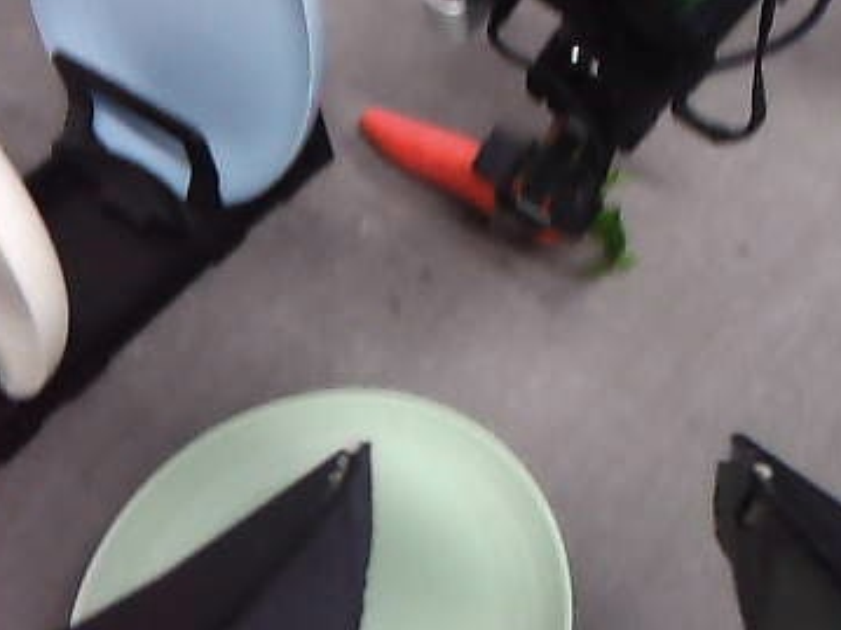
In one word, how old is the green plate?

Unknown

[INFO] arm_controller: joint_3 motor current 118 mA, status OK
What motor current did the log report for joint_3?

118 mA

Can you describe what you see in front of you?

A black robotic gripper is at an orange-red carrot with green leaves on a grey surface. A pale green plate is in the foreground, partly hidden by one of my own dark gripper fingers. At the upper left, a light blue dish stands in a black rack, with part of an off-white item at the left edge.

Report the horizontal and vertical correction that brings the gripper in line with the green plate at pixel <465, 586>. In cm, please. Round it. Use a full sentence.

In its own frame, the gripper should go toward the green plate at pixel <465, 586> by 4 centimeters to the left and 22 centimeters down.

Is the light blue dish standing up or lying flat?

It is standing up in the black rack.

